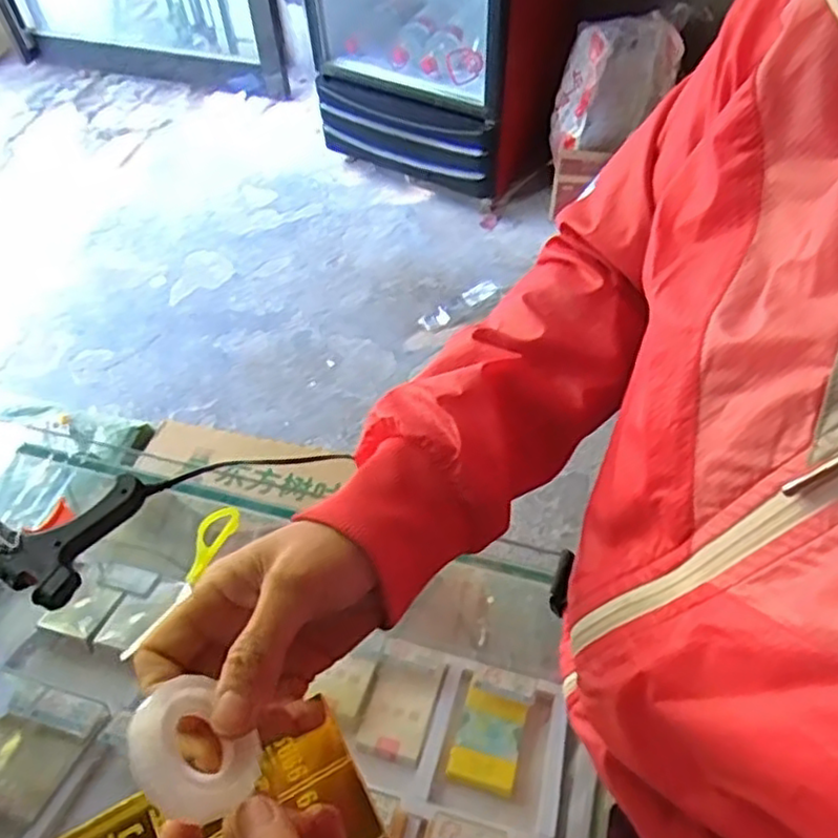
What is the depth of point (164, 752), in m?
0.257
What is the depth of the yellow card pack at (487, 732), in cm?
62.7
